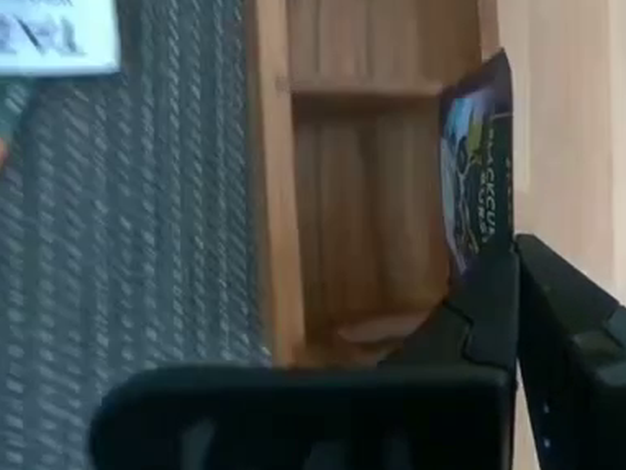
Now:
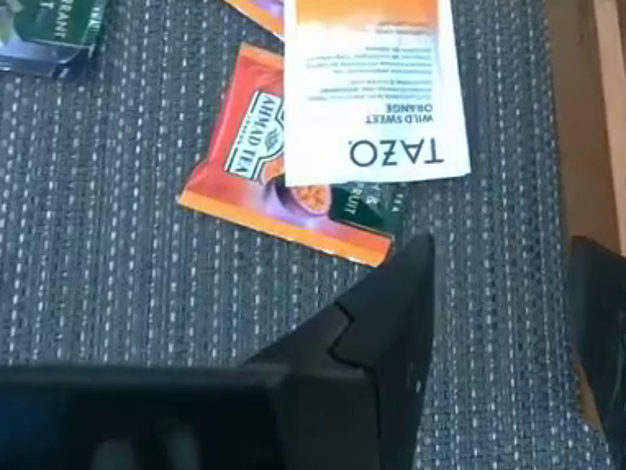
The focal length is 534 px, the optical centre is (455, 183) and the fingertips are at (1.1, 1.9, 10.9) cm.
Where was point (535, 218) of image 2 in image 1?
[214, 129]
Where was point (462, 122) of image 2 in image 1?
[113, 9]
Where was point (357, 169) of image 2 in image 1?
out of view
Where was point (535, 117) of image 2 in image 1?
[218, 14]
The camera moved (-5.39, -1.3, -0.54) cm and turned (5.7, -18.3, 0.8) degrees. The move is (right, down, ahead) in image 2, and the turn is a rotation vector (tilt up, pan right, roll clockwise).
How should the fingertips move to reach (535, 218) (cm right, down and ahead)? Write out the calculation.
Same point in image 1: (214, 129)
Lens distortion: small
Without the rotation = (214, 129) rotated by (-5.7, 18.3, -0.8) degrees = (399, 187)
Parallax in x = 399 − 535 = -136 px
Pixels from centre = 399 − 455 = -56 px
Depth = (focal length × move right − pixels from centre × move ahead) / parallax = (534 × (-5.39) − (-56) × (-0.54)) / (-136) = (-2878.26 − 30.24) / (-136) = -2908.5 / (-136) = 21.4 cm
Right of the camera = (x − centre x) × depth / focal length = (535 − 455) × 21.4 / 534 = 3.2 cm
Down from the camera = (y − centre y) × depth / focal length = (218 − 183) × 21.4 / 534 = 1.4 cm
From the fingertips = (right, down, depth) − fingertips = (3.2, 1.4, 21.4) − (1.1, 1.9, 10.9) = (2.1, -0.5, 10.5) cm
Between the fingers? no
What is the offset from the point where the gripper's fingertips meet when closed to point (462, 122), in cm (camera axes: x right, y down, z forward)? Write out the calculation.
Same point in image 1: (113, 9)
Lens distortion: small
Without the rotation = (113, 9) rotated by (-5.7, 18.3, -0.8) degrees = (322, 88)
Parallax in x = 322 − 462 = -140 px
Pixels from centre = 322 − 455 = -133 px
Depth = (focal length × move right − pixels from centre × move ahead) / parallax = (534 × (-5.39) − (-133) × (-0.54)) / (-140) = (-2878.26 − 71.82) / (-140) = -2950.08 / (-140) = 21.1 cm
Right of the camera = (x − centre x) × depth / focal length = (462 − 455) × 21.1 / 534 = 0.3 cm
Down from the camera = (y − centre y) × depth / focal length = (122 − 183) × 21.1 / 534 = -2.4 cm
From the fingertips = (right, down, depth) − fingertips = (0.3, -2.4, 21.1) − (1.1, 1.9, 10.9) = (-0.8, -4.3, 10.2) cm
Between the fingers? no
